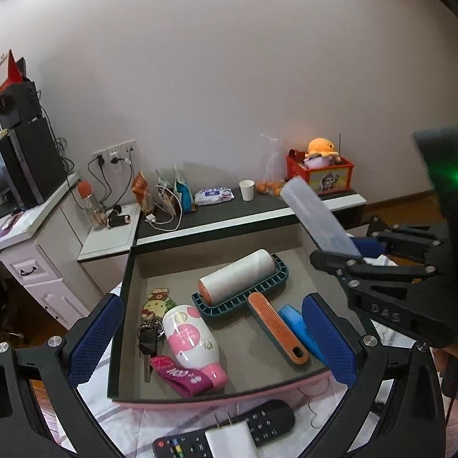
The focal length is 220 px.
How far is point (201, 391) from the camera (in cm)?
15.3
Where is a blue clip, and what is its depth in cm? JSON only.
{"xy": [300, 331], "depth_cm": 21.2}
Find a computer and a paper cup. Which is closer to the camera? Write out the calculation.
Computer: pixel (29, 166), depth ≈ 62.8 cm
Paper cup: pixel (246, 190), depth ≈ 102.4 cm
Compare the depths: 62.8 < 102.4
Answer: computer
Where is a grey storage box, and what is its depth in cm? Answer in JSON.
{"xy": [131, 317], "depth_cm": 25.5}
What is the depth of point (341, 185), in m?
0.980
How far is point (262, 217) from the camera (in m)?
0.927
